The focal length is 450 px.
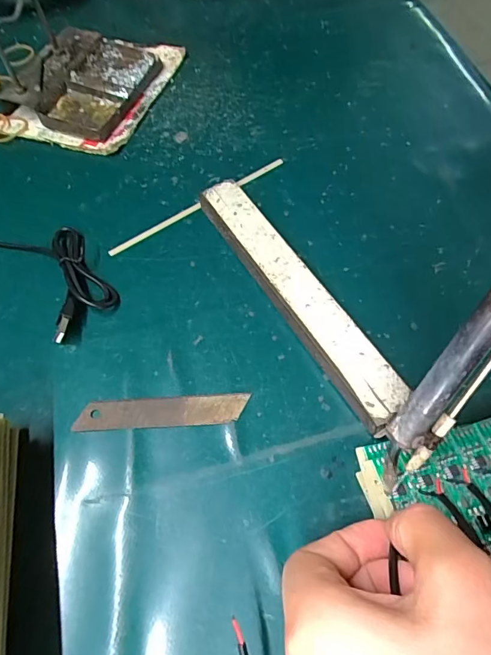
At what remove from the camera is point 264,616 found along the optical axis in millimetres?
207

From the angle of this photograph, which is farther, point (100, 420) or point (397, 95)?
point (397, 95)

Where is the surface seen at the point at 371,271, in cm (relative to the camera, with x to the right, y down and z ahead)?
(8.3, -3.7, 29.7)

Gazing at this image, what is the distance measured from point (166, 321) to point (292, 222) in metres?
0.12

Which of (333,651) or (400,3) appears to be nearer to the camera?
(333,651)

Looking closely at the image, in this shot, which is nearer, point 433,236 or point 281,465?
point 281,465

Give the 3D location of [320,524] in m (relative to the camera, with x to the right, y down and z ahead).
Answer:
(0.037, 0.098, 0.225)

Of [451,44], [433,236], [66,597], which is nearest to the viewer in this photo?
[66,597]

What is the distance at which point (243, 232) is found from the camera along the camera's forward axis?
0.977 feet

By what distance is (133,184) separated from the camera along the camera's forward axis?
35.1 cm

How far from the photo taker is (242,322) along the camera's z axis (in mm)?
284

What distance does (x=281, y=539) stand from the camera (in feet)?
0.73

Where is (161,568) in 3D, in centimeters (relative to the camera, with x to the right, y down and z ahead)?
(-4.0, 11.6, 21.8)

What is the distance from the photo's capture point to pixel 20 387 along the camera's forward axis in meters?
0.27

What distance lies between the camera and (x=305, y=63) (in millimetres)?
410

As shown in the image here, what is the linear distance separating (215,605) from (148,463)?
7.6 centimetres

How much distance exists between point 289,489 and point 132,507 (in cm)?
8.2

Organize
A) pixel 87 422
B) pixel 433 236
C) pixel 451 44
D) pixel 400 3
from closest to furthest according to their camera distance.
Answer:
pixel 87 422, pixel 433 236, pixel 451 44, pixel 400 3

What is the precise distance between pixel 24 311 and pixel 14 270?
0.04 m

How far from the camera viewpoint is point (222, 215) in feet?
1.00

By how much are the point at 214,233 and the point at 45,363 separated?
0.466 ft

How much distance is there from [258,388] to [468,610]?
0.15m

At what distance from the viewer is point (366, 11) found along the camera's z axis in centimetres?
45.9
